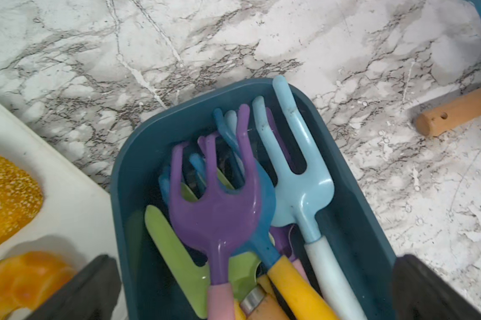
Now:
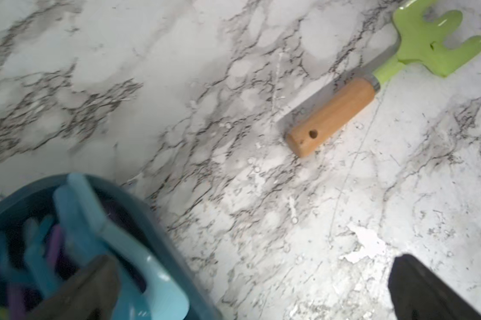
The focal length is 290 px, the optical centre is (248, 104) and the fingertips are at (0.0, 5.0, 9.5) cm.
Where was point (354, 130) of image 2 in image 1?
[477, 131]
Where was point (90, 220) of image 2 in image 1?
[285, 103]
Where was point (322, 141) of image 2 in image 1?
[448, 128]
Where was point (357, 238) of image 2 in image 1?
[478, 221]
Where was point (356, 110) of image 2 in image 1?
out of view
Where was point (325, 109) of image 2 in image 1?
[453, 102]
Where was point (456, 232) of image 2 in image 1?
out of view
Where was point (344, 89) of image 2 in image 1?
[470, 93]
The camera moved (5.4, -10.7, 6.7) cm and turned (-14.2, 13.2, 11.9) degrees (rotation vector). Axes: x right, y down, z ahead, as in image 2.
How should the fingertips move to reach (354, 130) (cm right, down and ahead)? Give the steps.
In image 1: (477, 131)
Lens distortion: small
With the camera's turn undone = (477, 131) rotated by (14.2, -13.2, -11.9) degrees = (382, 24)
Parallax in y = 24 - 130 = -106 px
Pixels from centre = 24 - 104 = -80 px
Depth = (focal length * move down - pixels from centre * move ahead) / parallax = (290 * (-10.7) - (-80) * 6.7) / (-106) = (-3103 - (-536)) / (-106) = -2567 / (-106) = 24.2 cm
Right of the camera: about 8.8 cm
Down from the camera: about 2.0 cm
Offset = (right, down, depth) - fingertips = (8.8, 2.0, 24.2) - (0.0, 5.0, 9.5) = (8.8, -3.0, 14.7) cm
Between the fingers? no
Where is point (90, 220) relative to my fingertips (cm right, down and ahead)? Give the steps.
In image 1: (285, 103)
Lens distortion: small
With the camera's turn undone = (285, 103) rotated by (14.2, -13.2, -11.9) degrees = (209, 29)
Parallax in y = 29 - 220 = -191 px
Pixels from centre = 29 - 104 = -75 px
Depth = (focal length * move down - pixels from centre * move ahead) / parallax = (290 * (-10.7) - (-75) * 6.7) / (-191) = (-3103 - (-502.5)) / (-191) = -2600.5 / (-191) = 13.6 cm
Right of the camera: about -7.5 cm
Down from the camera: about 5.1 cm
Offset = (right, down, depth) - fingertips = (-7.5, 5.1, 13.6) - (0.0, 5.0, 9.5) = (-7.5, 0.1, 4.1) cm
Between the fingers? no
